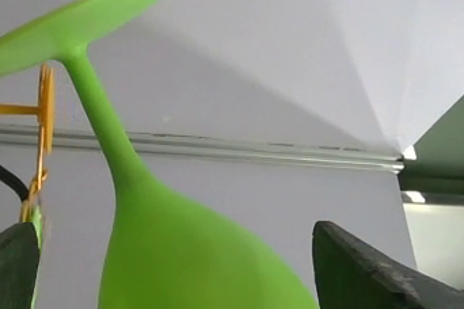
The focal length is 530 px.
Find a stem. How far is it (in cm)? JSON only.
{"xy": [125, 164], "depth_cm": 17.3}
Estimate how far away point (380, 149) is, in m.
1.065
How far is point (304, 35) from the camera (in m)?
0.770
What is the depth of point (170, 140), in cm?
100.7
